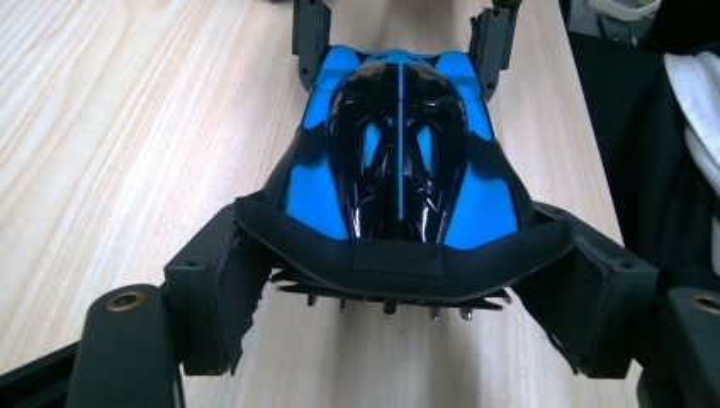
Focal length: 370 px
- Between the point at (x=72, y=179) and the point at (x=508, y=206), how far is it (mm)?
= 178
- Between the point at (x=464, y=84) and the point at (x=46, y=113), how far is it (mm)?
= 196
- Between the point at (x=114, y=92) and the point at (x=219, y=68), how far is it (mm)?
= 53
- I'd like the distance from the camera to the point at (x=508, y=206). (Unit: mm)
= 76
- Estimate how far from the lens the point at (x=72, y=179) is. (Unit: mm)
= 160
- whats closer to the camera the point at (x=613, y=286) or the point at (x=114, y=92)
= point at (x=613, y=286)
- Less than 100 millimeters between the lens and the point at (x=46, y=113)? Reply YES or NO.
= NO
- 110 millimeters: is the point at (x=219, y=68) farther than that from the camera? Reply YES or NO.
= YES
